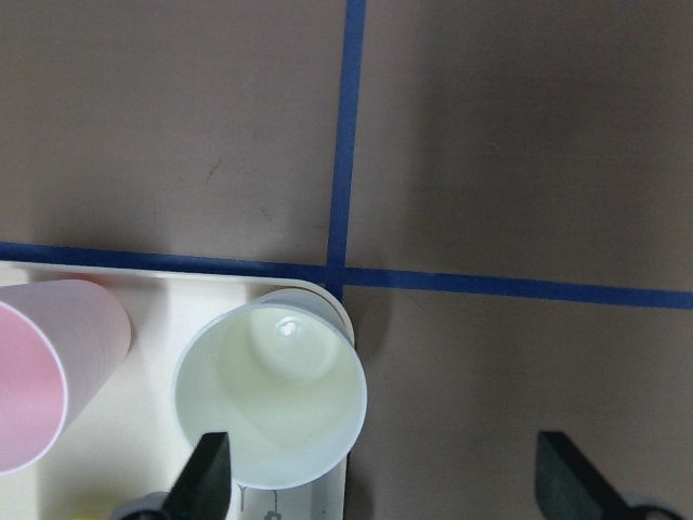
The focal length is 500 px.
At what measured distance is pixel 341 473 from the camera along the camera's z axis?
0.952ft

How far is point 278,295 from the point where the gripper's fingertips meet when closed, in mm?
111

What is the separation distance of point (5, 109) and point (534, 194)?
285mm

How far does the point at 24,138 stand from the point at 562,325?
0.310 m

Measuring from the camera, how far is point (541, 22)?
25.7 centimetres

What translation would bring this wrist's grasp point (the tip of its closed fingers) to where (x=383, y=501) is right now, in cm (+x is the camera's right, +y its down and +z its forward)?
(0.8, 8.4, 13.7)

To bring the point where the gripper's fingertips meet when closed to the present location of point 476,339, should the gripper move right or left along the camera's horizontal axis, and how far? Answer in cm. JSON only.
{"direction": "right", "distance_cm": 5.9}

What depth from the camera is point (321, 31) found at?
0.258 metres

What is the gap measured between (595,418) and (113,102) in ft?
1.046

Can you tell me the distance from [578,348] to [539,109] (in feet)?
0.436

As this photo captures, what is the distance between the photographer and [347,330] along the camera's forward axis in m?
0.270

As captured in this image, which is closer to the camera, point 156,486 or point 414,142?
point 414,142

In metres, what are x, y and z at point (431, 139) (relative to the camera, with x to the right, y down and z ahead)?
(0.044, -0.065, 0.266)

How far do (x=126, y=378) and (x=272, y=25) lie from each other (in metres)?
0.209

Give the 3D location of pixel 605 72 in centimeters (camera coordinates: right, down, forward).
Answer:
(13.3, -9.9, 26.0)

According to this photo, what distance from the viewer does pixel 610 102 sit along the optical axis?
10.33 inches

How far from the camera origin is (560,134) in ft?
0.870

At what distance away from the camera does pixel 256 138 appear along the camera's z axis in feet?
0.875

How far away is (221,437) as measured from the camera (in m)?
0.140

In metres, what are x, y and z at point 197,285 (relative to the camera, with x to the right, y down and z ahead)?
(-0.083, 0.013, 0.276)

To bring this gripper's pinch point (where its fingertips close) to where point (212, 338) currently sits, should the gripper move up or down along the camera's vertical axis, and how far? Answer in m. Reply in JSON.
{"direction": "up", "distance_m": 0.023}

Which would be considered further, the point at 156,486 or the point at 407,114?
the point at 156,486

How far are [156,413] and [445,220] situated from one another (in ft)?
0.647

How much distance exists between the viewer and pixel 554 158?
0.267 metres
